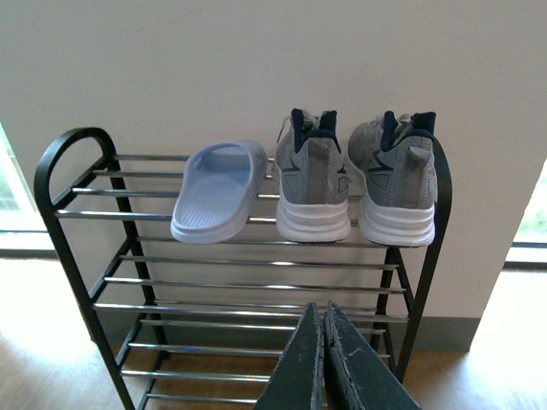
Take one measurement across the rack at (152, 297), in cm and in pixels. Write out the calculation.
Real size ≈ 49.5 cm
Edge pixels: (68, 277), (427, 293)
Size in the image = √((427 - 68)² + (293 - 277)²) = 359 px
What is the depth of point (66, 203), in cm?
50.3
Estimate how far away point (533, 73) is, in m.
0.536
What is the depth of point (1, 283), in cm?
116.5
